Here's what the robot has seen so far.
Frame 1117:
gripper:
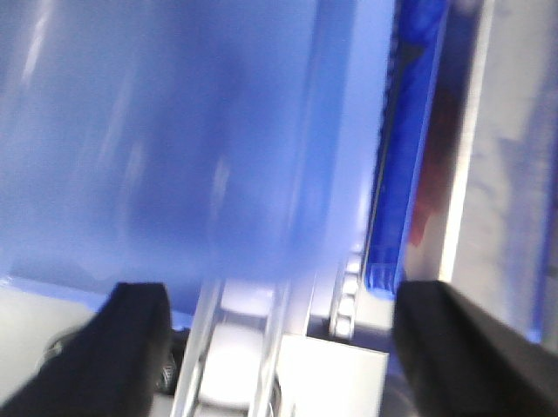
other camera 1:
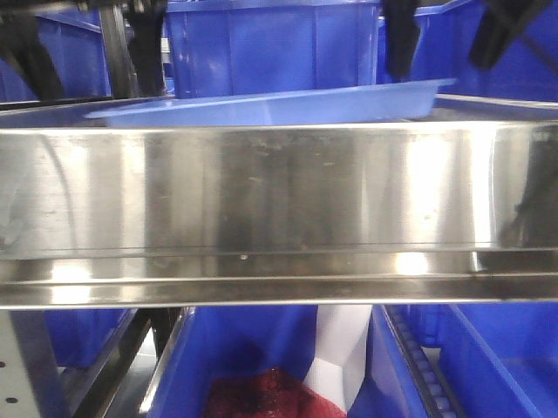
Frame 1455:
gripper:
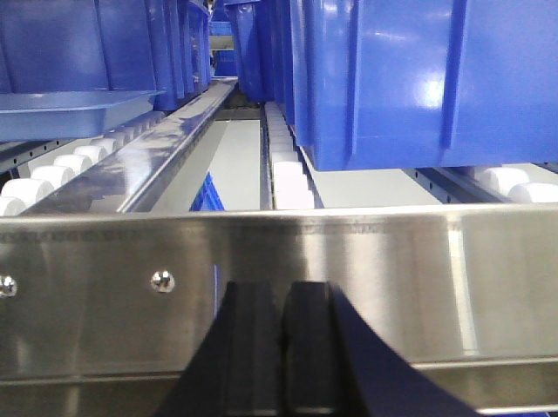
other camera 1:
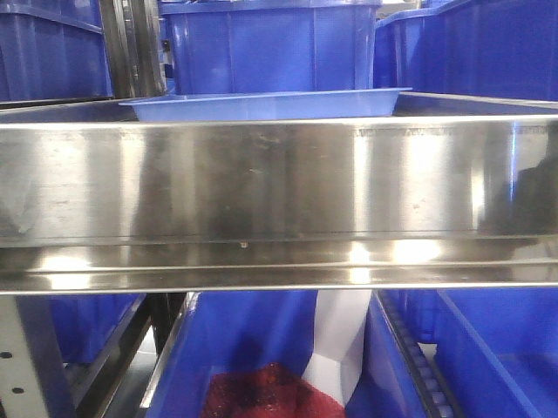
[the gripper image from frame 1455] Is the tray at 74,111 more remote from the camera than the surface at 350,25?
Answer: yes
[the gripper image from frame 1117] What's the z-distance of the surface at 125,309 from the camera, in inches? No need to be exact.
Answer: 4
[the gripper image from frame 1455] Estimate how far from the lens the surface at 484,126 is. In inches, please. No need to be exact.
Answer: 12
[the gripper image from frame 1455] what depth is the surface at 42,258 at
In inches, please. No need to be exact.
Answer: 7
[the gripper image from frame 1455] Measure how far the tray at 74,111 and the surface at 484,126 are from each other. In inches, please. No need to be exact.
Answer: 13
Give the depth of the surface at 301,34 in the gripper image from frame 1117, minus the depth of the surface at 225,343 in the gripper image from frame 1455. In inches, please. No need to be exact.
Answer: 7
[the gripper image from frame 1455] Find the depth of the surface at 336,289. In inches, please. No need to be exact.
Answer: 4
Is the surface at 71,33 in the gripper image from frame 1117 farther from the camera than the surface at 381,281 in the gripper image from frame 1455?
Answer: yes
